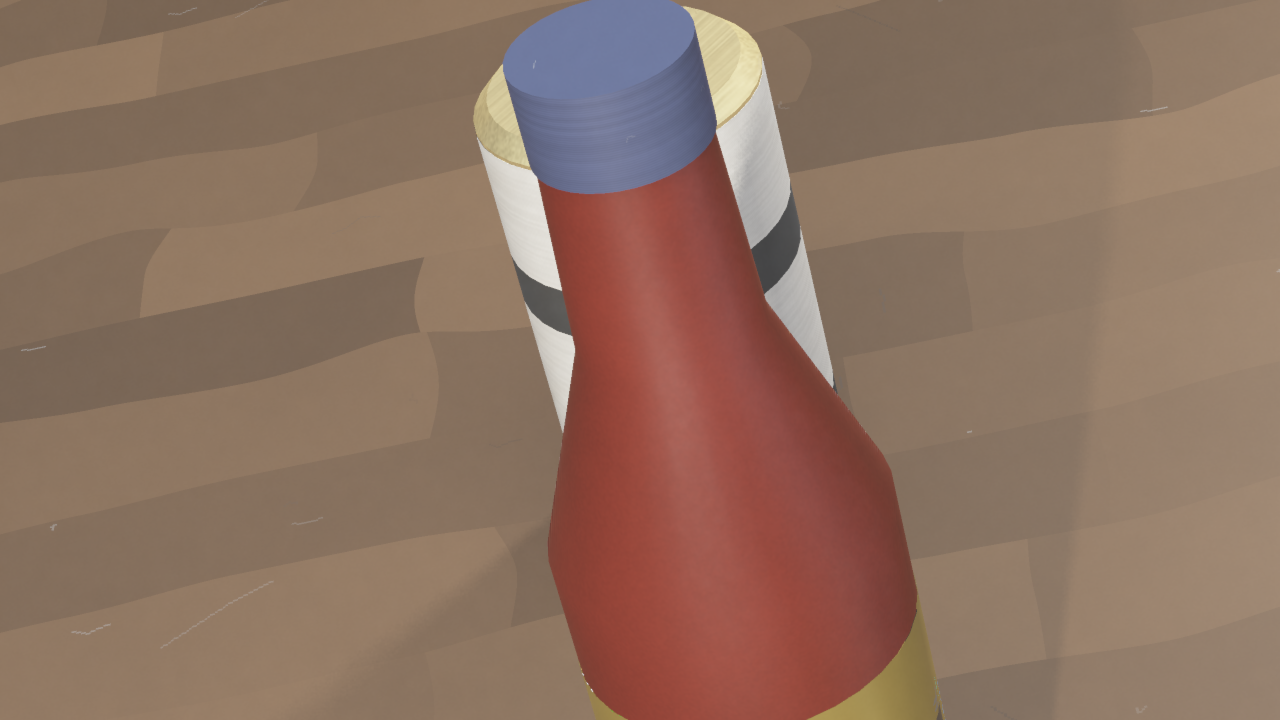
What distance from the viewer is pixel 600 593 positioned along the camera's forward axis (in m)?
0.503

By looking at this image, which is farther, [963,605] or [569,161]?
[963,605]

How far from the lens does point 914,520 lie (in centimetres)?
72.9

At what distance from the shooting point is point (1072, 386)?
2.485 ft

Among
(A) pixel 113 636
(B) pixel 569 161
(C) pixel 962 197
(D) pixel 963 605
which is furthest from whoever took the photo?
(C) pixel 962 197

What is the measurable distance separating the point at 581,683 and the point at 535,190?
118mm

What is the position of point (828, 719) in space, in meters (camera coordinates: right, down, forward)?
(0.031, 0.060, 0.511)

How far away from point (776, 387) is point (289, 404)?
1.159ft

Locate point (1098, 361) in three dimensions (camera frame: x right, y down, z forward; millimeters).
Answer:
(114, 0, 763)

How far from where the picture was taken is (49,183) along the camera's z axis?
0.953m

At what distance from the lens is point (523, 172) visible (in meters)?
0.669

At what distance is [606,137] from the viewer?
460 mm

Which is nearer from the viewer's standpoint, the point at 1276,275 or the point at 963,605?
the point at 963,605

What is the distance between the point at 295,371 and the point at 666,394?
0.366 m

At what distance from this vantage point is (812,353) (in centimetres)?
71.2

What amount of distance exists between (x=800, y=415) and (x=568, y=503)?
42 millimetres

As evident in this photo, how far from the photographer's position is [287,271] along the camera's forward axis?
2.890 feet
